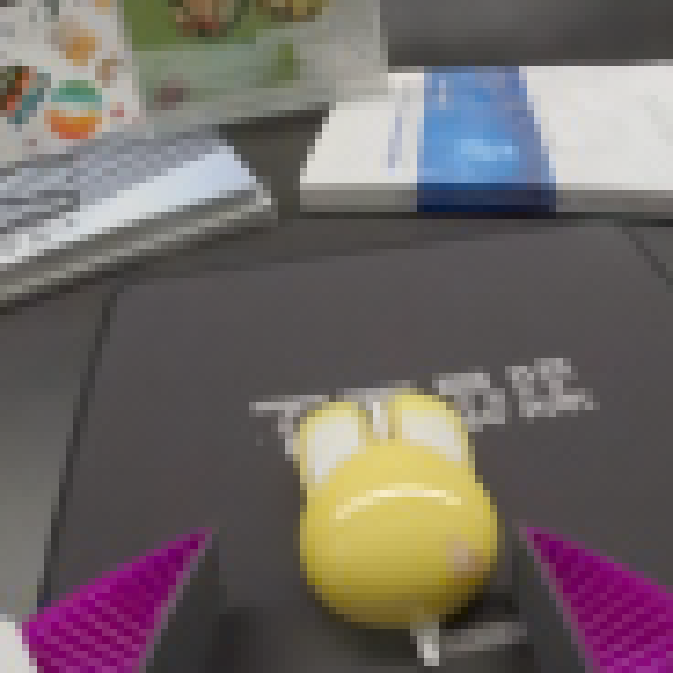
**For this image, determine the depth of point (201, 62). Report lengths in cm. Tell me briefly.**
Relative to the camera, point (201, 62) sits at a depth of 48.4 centimetres.

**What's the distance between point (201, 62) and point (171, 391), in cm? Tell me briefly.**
The distance of point (201, 62) from point (171, 391) is about 32.4 centimetres.

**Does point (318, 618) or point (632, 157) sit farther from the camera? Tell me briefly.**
Looking at point (318, 618) and point (632, 157), the one further back is point (632, 157).

